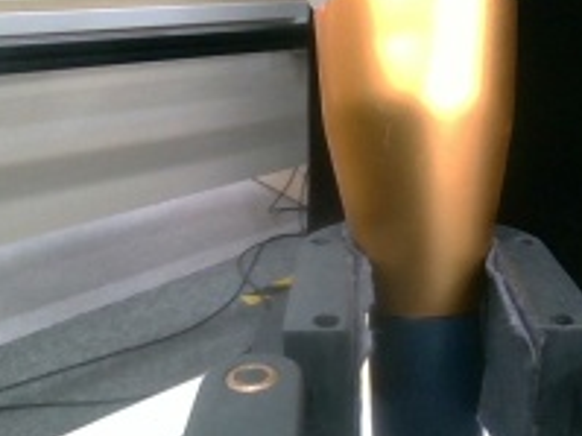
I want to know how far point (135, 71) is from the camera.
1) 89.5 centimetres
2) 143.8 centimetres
2)
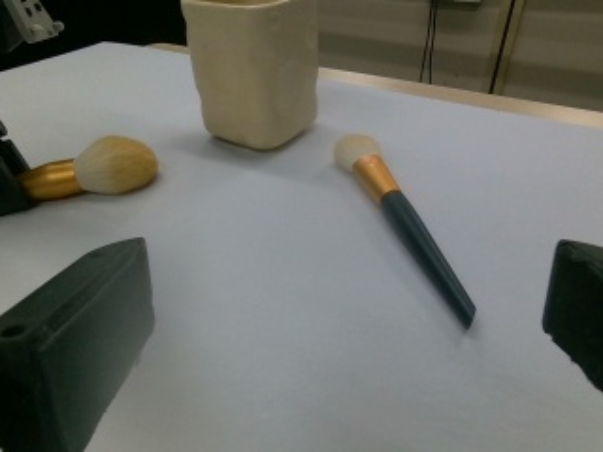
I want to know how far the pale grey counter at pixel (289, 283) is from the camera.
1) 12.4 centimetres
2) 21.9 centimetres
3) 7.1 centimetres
2)
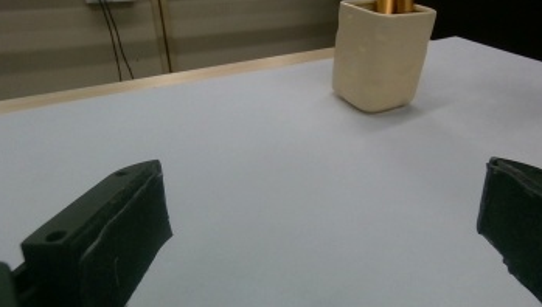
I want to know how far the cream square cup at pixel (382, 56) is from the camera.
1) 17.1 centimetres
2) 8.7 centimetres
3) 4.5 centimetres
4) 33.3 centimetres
4)
